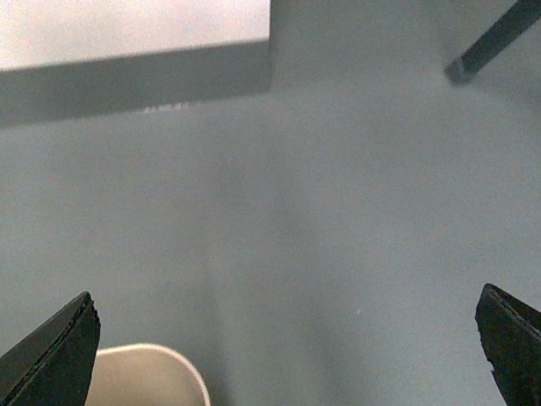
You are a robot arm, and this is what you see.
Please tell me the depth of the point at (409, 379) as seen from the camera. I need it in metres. 0.580 metres.
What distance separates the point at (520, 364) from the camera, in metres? 0.088 metres.
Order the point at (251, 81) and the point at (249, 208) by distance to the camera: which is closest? The point at (249, 208).
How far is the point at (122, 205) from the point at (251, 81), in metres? 0.326 metres.
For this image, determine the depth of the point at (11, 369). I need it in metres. 0.071 metres.
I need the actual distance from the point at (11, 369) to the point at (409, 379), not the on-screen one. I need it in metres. 0.583 metres.
